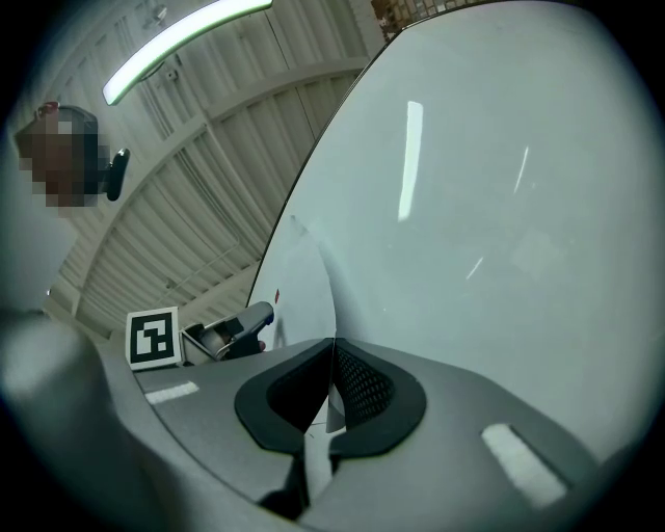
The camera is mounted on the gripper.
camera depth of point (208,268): 159 centimetres
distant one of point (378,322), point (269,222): point (269,222)
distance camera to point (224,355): 15 centimetres
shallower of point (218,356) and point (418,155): point (418,155)
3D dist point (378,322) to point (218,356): 17 centimetres
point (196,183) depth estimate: 102 centimetres
